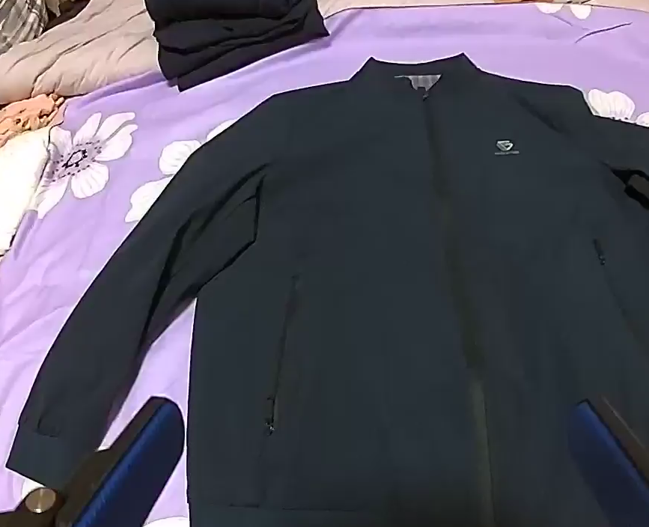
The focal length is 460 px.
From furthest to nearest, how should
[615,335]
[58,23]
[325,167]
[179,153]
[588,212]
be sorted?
[58,23]
[179,153]
[325,167]
[588,212]
[615,335]

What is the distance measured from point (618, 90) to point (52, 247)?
0.930 m

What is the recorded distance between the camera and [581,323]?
0.377 meters

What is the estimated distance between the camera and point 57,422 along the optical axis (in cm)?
38.4

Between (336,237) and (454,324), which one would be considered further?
(336,237)

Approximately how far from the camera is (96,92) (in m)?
0.796

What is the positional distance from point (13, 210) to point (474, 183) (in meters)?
0.686

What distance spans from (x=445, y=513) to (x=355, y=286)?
9.12 inches

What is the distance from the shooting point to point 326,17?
0.768 m

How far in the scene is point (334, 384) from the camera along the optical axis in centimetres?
39.0

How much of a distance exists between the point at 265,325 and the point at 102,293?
199mm

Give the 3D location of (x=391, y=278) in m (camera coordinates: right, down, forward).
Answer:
(0.066, 0.015, 0.453)

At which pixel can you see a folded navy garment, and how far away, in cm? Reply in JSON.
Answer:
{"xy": [232, 7], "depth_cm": 72.5}

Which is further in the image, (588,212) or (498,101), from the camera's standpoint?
(498,101)

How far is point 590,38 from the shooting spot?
2.324 ft

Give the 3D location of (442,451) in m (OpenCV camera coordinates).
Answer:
(0.090, 0.150, 0.335)

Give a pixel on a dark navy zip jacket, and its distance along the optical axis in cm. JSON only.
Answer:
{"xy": [419, 276], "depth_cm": 44.9}

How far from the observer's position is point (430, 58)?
2.394 ft

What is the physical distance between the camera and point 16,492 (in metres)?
0.361
